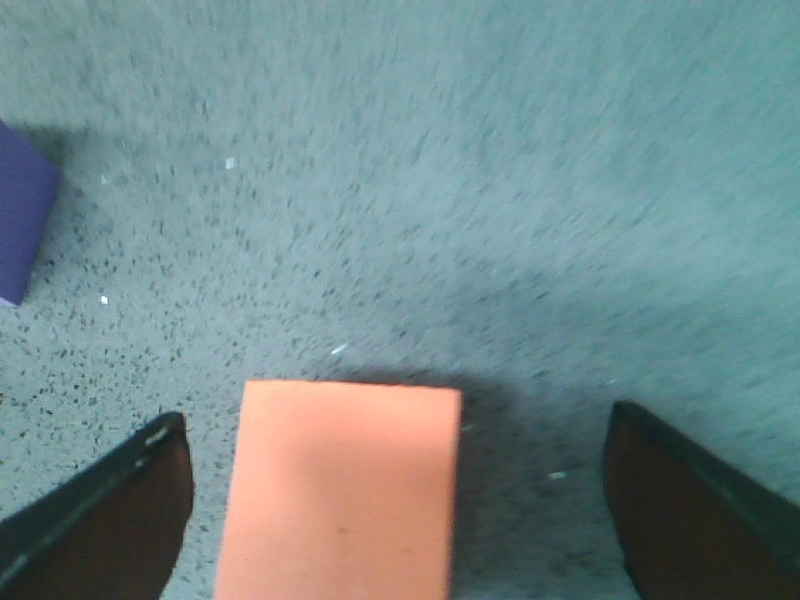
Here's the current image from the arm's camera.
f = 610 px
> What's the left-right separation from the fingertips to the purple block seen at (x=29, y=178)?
14.8 cm left.
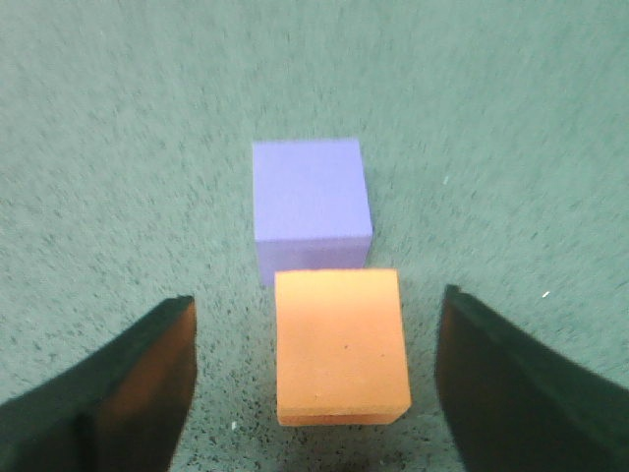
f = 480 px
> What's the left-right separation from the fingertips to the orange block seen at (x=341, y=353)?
1.3 cm right.
